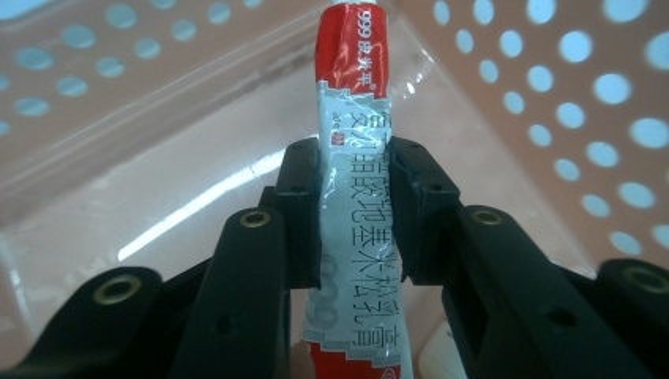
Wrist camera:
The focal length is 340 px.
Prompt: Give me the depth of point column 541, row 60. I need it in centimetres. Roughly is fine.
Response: 11 centimetres

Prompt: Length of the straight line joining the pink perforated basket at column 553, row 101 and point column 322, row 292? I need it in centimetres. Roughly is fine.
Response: 10 centimetres

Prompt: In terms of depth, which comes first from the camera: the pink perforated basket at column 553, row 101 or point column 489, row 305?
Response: Point column 489, row 305

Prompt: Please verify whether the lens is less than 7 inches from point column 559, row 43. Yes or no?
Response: Yes

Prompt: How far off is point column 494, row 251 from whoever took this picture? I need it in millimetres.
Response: 66 millimetres

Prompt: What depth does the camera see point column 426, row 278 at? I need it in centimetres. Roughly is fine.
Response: 9 centimetres

